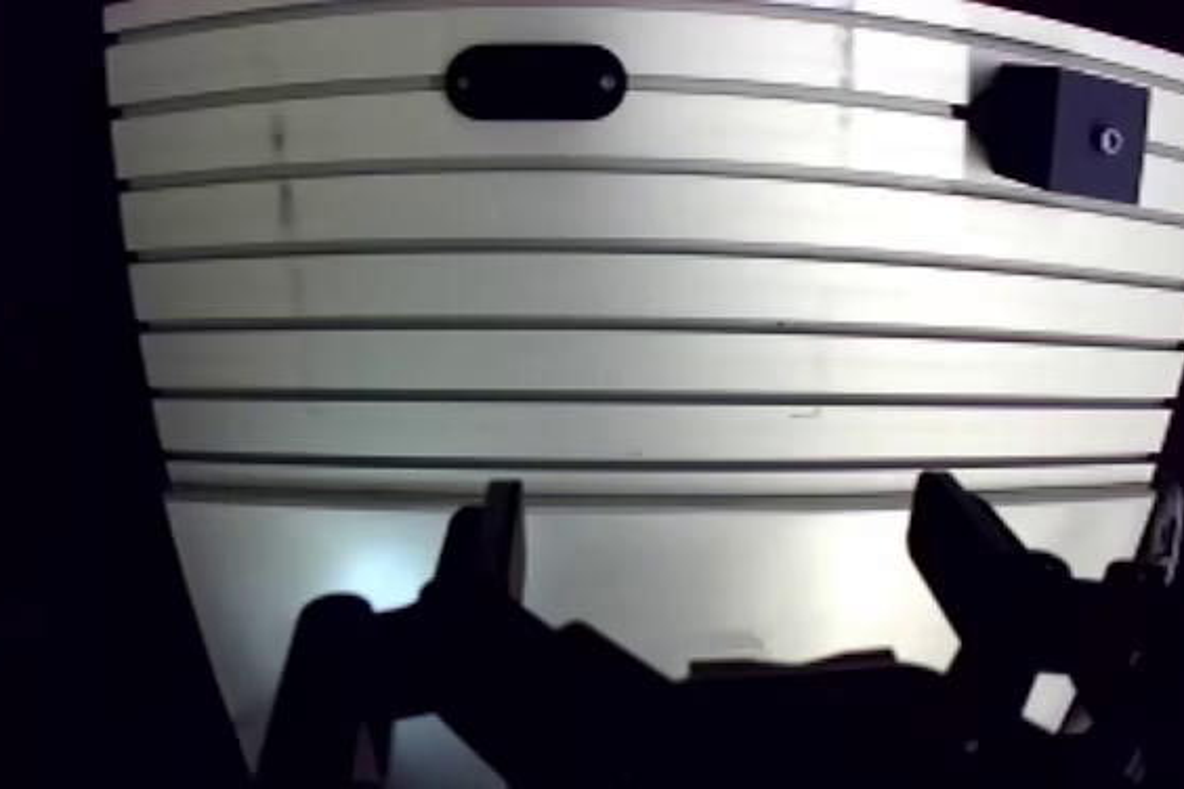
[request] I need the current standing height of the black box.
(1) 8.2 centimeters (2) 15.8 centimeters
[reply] (1) 8.2 centimeters
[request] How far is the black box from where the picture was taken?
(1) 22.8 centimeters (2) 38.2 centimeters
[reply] (2) 38.2 centimeters
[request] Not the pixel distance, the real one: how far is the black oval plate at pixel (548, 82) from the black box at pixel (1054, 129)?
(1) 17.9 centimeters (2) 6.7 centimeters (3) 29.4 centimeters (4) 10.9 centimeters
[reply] (3) 29.4 centimeters
